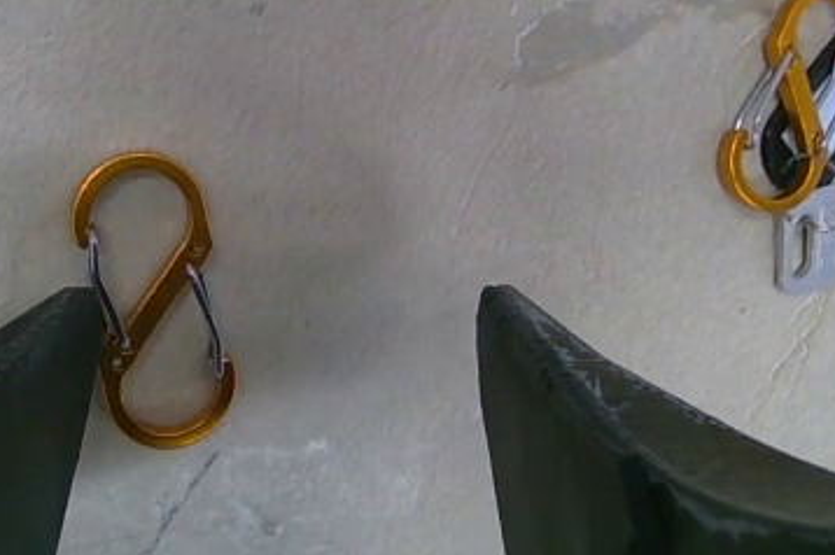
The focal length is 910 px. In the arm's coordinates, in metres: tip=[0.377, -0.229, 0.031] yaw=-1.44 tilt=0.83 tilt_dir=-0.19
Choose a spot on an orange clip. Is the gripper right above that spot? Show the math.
Orange clip: pixel (180, 274)
Spot straight below the gripper: (260, 289)
Offset right in the image ≈ -0.015 m
Offset up in the image ≈ 0.004 m
Image right, in the arm's axes = (cos(yaw), sin(yaw)) = (cos(-1.44), sin(-1.44)) = (0.130, -0.991)
Image up, in the arm's axes = (-sin(yaw), cos(yaw)) = (0.991, 0.130)
Move = offset right * image right + offset up * image up = -0.015 * (0.130, -0.991) + 0.004 * (0.991, 0.130) = (0.002, 0.015) m
Target = tip + move = (0.377, -0.229) + (0.002, 0.015) = (0.379, -0.214) m
Distance to move = sqrt(0.002^2 + 0.015^2) = 0.015 m
Lined up (within 0.02 m)? 0.015 < 0.02, so yes
